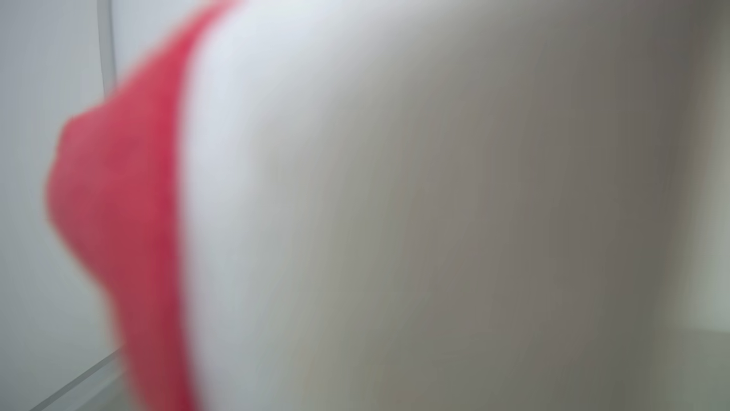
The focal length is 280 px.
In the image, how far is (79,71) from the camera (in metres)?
0.557

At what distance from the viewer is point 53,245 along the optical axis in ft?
1.807

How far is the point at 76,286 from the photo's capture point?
0.603 meters

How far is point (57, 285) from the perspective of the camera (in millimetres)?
566

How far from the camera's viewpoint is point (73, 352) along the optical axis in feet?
1.965

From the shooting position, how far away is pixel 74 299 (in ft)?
1.972

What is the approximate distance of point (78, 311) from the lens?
611 mm

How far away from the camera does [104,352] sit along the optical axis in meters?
0.674
